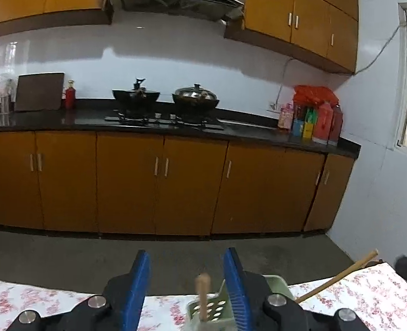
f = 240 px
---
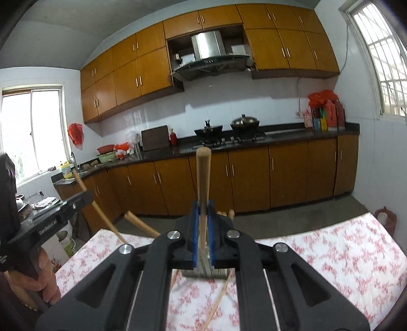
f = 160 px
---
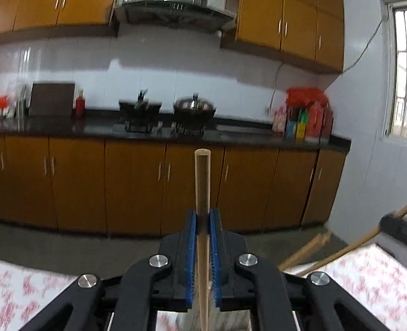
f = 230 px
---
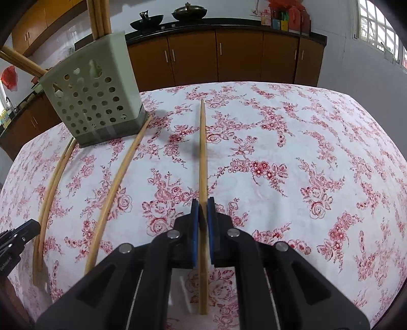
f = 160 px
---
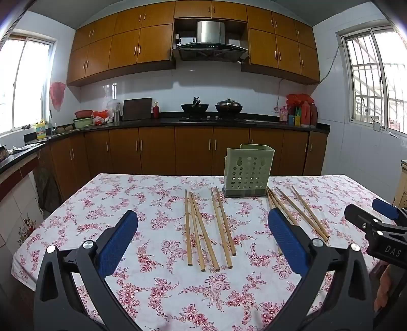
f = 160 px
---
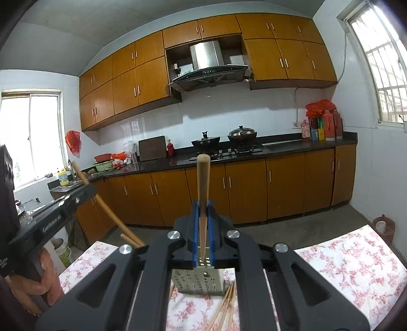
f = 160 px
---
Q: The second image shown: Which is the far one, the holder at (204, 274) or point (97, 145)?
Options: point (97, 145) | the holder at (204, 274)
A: point (97, 145)
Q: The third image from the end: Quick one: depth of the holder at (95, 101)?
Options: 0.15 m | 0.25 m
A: 0.15 m
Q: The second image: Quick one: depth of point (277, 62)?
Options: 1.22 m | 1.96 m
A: 1.22 m
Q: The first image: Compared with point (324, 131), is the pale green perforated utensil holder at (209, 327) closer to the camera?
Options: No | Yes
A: Yes
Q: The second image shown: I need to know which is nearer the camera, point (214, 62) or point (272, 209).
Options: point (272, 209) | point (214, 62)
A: point (214, 62)
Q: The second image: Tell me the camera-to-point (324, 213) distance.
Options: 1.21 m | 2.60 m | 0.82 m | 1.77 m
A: 1.21 m
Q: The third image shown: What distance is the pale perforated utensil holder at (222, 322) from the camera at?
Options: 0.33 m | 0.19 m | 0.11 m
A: 0.33 m
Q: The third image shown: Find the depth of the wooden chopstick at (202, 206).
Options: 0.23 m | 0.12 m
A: 0.12 m
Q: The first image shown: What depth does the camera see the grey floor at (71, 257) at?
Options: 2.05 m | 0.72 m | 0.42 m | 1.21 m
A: 1.21 m
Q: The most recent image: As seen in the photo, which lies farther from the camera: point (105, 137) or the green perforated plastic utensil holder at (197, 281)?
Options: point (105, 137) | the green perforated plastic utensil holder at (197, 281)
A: point (105, 137)
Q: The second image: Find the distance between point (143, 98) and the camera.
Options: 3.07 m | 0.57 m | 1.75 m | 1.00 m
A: 1.75 m
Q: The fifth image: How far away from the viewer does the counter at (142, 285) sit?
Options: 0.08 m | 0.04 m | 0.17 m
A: 0.17 m
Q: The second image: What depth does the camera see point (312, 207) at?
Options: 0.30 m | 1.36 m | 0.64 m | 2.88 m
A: 1.36 m
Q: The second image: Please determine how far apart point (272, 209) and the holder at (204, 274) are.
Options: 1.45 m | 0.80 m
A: 1.45 m
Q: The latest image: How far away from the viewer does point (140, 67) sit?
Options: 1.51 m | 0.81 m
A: 1.51 m
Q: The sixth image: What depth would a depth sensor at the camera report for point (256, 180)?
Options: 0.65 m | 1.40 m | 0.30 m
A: 1.40 m
